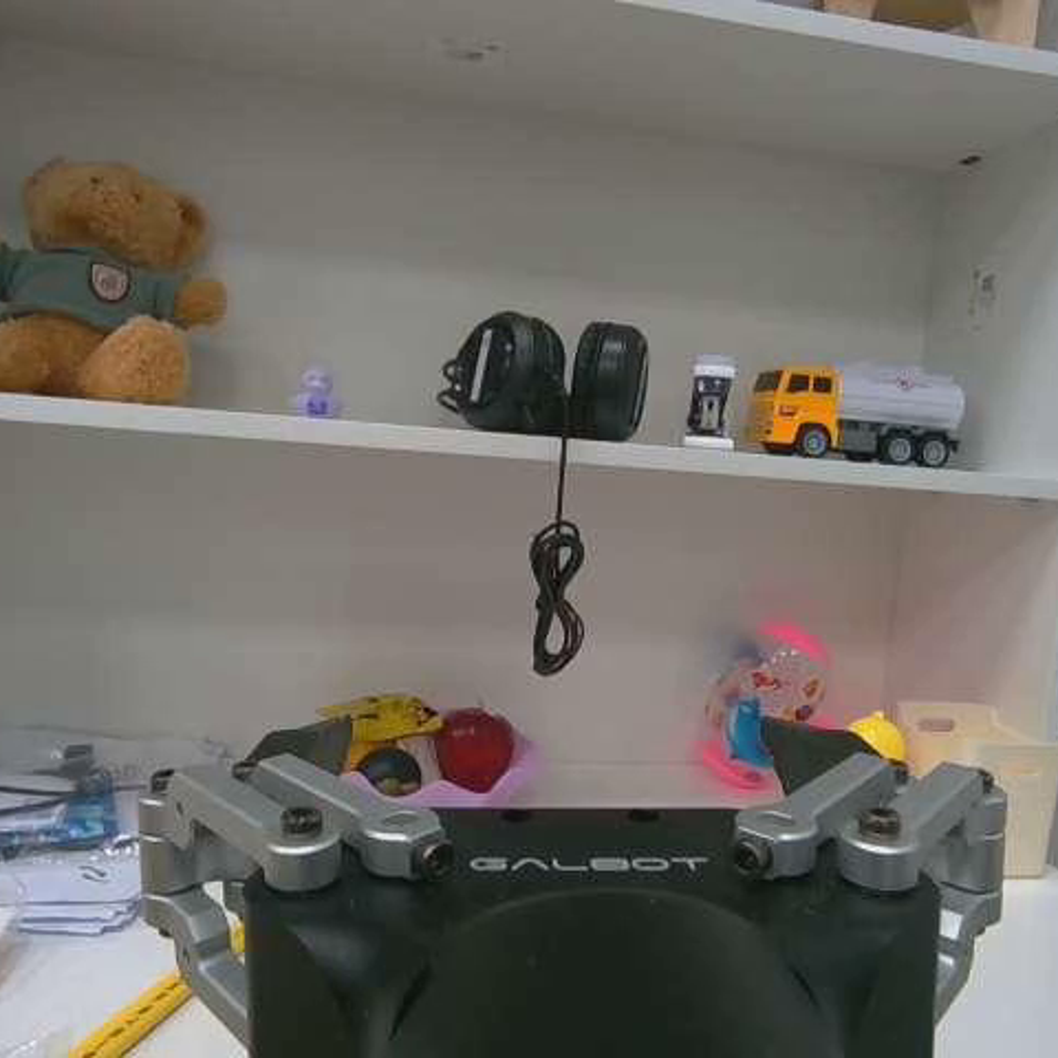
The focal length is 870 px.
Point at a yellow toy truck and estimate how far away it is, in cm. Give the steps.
Position in the image: (867, 413)
Endpoints: (752, 403), (959, 420)
Apparent size = √((959 - 752)² + (420 - 403)²) = 208 px
Real size ≈ 20.0 cm
Depth = focal length × real size / apparent size = 870 × 20.0 / 208 = 83.7 cm
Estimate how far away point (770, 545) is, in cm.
94.7
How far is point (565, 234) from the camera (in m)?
0.879
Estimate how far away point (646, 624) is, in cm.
93.5
